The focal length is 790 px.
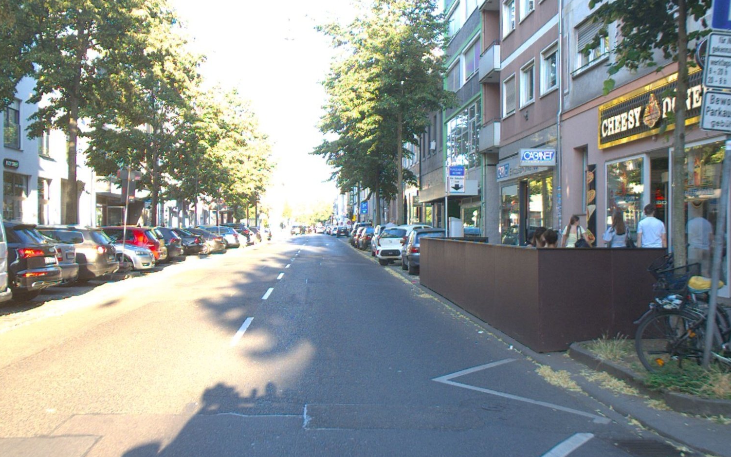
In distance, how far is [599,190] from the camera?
20025 millimetres

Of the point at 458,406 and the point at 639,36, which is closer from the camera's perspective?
the point at 458,406

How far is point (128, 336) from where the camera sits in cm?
1075

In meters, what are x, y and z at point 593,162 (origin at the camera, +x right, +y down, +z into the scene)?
(5.77, -1.60, 20.20)

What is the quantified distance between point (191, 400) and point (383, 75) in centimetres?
2774

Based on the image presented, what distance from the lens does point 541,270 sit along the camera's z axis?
988 centimetres

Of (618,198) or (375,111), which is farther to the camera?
(375,111)

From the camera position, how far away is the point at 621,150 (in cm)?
1856

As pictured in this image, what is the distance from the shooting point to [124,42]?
23.4 meters

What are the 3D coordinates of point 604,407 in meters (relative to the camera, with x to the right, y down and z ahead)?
(2.10, 1.49, 7.00)

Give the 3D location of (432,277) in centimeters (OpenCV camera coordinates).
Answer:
(164, 113, 1919)

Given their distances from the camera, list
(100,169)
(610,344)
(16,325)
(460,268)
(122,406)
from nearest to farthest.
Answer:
(122,406) < (610,344) < (16,325) < (460,268) < (100,169)

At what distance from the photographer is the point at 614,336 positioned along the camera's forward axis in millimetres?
9558

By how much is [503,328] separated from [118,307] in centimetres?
739

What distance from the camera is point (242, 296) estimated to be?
1617 cm

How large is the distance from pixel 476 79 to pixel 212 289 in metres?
20.2

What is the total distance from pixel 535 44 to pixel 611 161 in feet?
25.3

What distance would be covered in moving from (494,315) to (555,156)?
11.5m

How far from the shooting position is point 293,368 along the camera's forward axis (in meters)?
8.17

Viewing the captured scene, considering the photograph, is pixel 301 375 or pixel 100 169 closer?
pixel 301 375

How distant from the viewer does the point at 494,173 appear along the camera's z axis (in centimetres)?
3287

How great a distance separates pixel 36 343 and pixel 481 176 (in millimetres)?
25931

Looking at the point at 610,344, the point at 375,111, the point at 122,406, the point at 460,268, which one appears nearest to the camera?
the point at 122,406
